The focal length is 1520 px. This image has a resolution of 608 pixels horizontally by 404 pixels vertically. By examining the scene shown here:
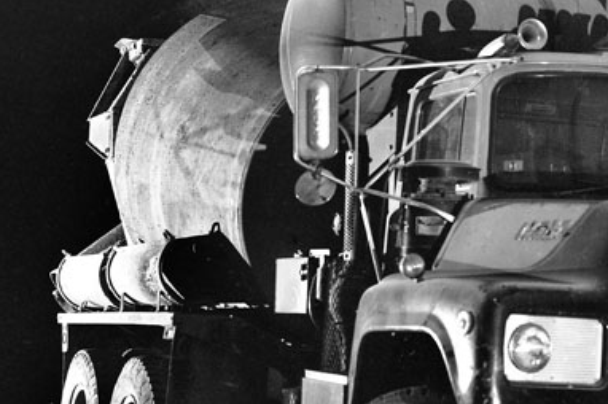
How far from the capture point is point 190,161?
1019 centimetres

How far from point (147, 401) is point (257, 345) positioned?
0.90m

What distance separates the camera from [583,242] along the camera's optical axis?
623 cm

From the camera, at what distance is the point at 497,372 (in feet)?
19.3

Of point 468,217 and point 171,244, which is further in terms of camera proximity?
point 171,244

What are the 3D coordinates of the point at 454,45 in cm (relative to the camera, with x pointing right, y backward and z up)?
(80, -807, 84)

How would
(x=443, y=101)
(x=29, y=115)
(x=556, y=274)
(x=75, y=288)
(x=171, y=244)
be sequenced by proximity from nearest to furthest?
(x=556, y=274)
(x=443, y=101)
(x=171, y=244)
(x=75, y=288)
(x=29, y=115)

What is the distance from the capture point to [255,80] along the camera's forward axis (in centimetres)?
990

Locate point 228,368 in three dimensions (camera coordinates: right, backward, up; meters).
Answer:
(-0.46, -9.29, -1.01)

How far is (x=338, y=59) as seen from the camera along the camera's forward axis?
8.07 m

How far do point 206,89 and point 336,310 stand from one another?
302 cm

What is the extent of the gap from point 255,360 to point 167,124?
221 cm

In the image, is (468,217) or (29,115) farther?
(29,115)

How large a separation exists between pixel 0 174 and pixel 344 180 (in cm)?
1726

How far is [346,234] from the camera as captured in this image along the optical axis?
7853mm

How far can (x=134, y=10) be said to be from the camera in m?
19.7

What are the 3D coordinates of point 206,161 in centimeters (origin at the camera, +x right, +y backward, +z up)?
(-64, -992, 26)

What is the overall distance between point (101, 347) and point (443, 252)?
4.86 m

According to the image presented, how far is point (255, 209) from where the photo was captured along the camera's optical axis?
30.5 ft

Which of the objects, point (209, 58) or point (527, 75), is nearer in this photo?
point (527, 75)

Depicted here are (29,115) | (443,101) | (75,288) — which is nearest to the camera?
(443,101)

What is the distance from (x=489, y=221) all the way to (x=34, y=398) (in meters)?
15.4

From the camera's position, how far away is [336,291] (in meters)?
7.80
